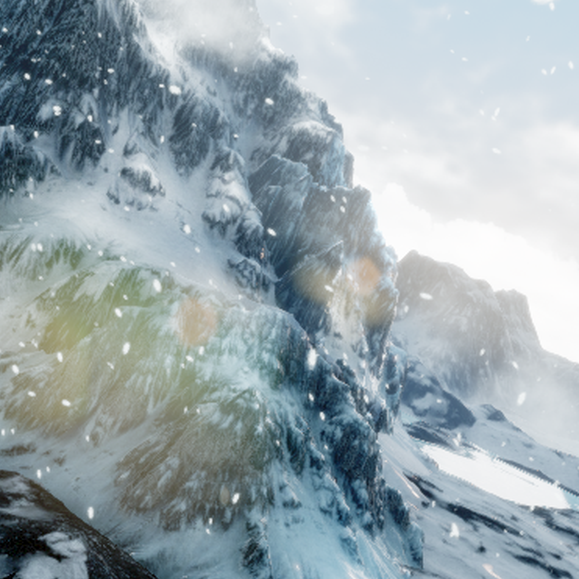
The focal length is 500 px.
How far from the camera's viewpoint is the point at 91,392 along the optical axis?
11.6 m

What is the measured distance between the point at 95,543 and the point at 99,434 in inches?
154

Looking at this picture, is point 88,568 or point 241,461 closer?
point 88,568

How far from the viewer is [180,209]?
25.1m

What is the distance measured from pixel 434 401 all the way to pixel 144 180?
151ft

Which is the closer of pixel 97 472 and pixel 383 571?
pixel 97 472

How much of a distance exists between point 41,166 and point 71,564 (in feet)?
56.6

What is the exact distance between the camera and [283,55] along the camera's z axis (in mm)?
40386

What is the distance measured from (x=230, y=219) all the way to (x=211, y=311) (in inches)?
550

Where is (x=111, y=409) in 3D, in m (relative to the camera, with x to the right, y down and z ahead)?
(-4.07, 2.77, 11.43)

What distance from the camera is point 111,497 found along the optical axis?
9.81 meters

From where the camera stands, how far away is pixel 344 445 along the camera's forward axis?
1360cm

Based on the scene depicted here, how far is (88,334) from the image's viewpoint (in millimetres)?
12707

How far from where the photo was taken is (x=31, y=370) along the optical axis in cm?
1195

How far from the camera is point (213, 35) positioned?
121 ft

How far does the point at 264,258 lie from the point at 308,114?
15790 mm

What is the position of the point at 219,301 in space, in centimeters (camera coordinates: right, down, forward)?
(-200, 38, 1431)

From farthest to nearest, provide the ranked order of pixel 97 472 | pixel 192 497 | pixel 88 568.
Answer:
pixel 97 472 > pixel 192 497 > pixel 88 568

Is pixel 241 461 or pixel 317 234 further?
pixel 317 234

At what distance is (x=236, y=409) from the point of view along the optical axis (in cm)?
1069

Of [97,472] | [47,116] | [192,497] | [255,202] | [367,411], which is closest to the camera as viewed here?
[192,497]

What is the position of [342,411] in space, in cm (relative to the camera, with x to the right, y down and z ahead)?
(154, 353, 1435)

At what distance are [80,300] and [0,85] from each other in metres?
13.6
